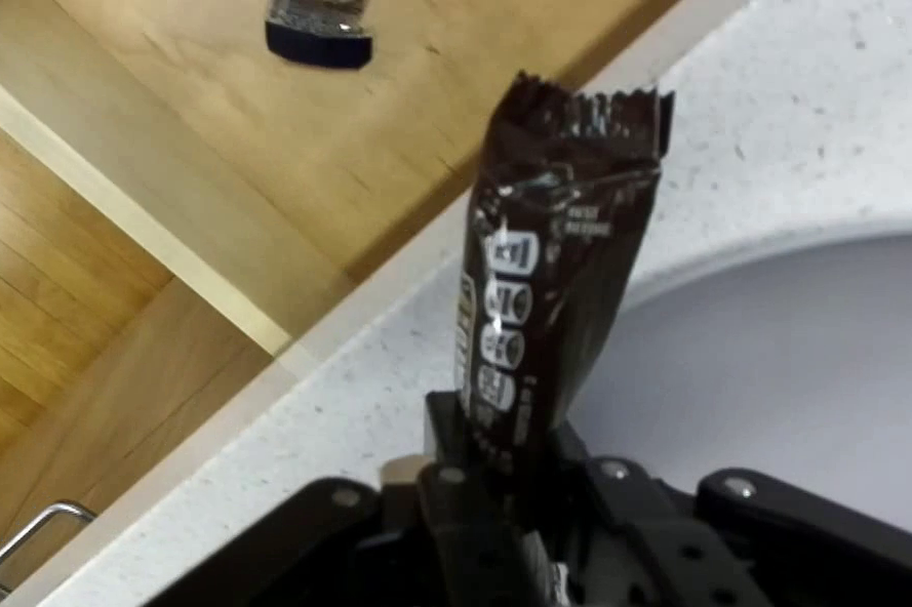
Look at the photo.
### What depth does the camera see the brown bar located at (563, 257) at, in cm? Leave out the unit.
11.5

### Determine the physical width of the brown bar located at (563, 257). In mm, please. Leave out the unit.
26

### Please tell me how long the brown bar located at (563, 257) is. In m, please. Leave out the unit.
0.066

